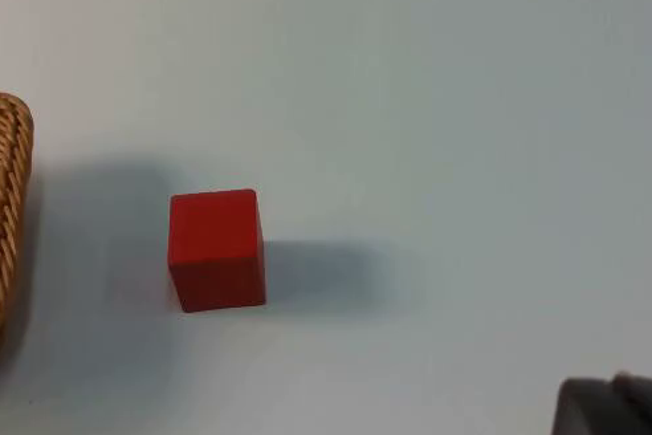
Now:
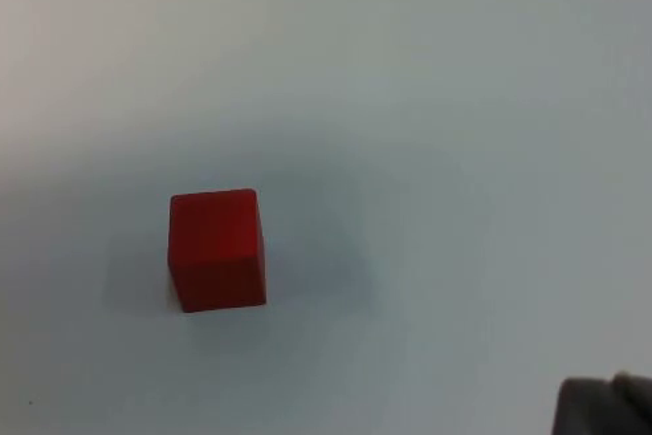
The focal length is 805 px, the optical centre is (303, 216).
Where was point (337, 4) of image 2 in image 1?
[337, 5]
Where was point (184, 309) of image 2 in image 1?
[184, 309]
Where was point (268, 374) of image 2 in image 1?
[268, 374]
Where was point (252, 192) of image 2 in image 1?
[252, 193]
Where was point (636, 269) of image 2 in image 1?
[636, 269]
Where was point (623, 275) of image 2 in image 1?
[623, 274]
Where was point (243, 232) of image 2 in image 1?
[242, 232]
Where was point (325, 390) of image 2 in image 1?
[324, 390]
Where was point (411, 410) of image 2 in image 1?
[411, 410]
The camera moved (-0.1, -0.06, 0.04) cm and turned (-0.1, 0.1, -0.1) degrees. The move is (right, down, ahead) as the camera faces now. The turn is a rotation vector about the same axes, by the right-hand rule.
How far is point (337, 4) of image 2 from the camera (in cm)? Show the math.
In image 1: (337, 5)
Lens distortion: small
With the camera's turn undone = (337, 5) rotated by (0.1, -0.1, 0.1) degrees = (336, 4)
Disparity in x = 336 - 337 = -1 px, too small to triangulate
Estimated depth: about 65.6 cm
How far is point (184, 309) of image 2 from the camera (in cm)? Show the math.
In image 1: (184, 309)
Lens distortion: small
With the camera's turn undone = (184, 309) rotated by (0.1, -0.1, 0.1) degrees = (182, 307)
Disparity in x = 182 - 184 = -2 px, too small to triangulate
Estimated depth: about 46.5 cm
